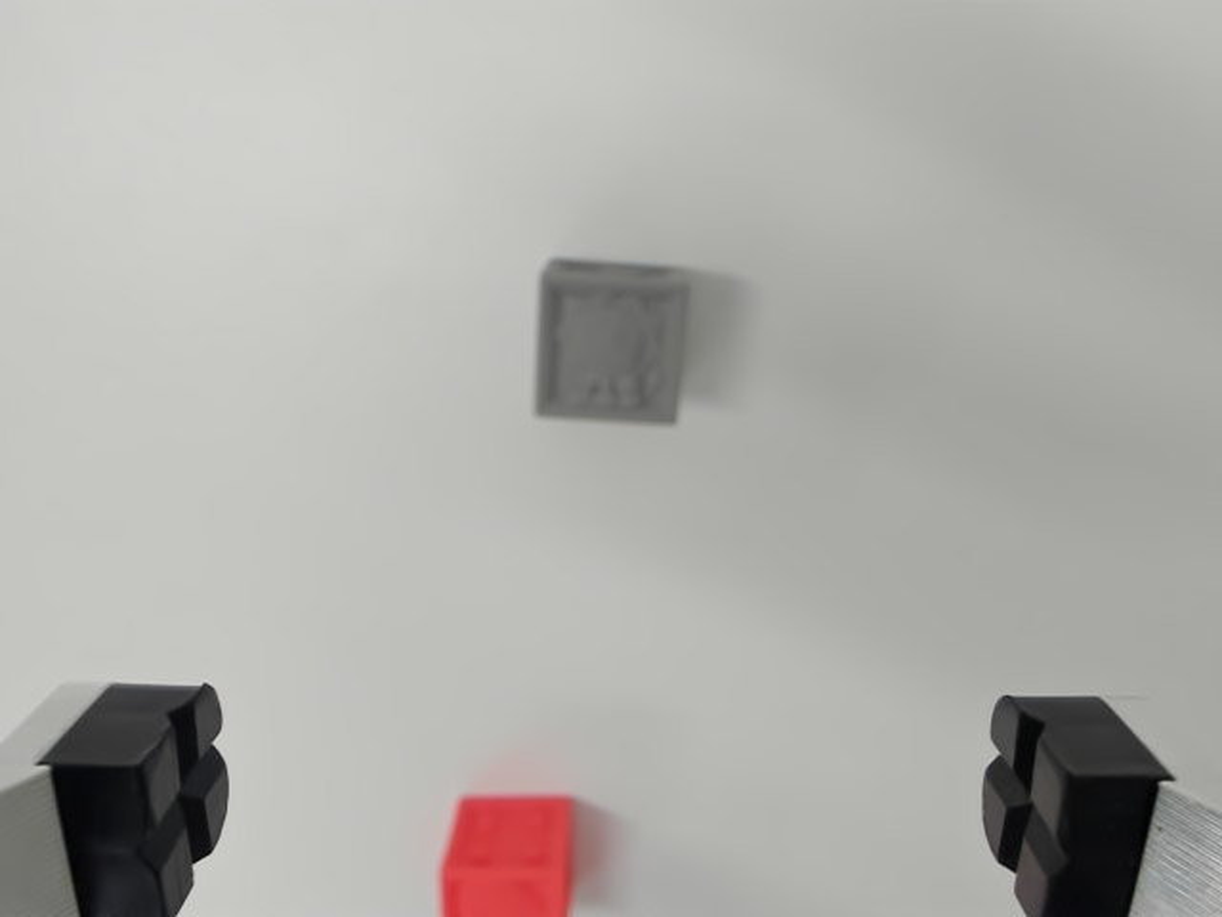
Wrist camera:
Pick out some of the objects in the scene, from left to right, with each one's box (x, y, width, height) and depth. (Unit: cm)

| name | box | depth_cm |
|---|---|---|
| red cube | [443, 797, 130, 120] | 42.7 |
| gray cube | [537, 260, 154, 164] | 35.6 |

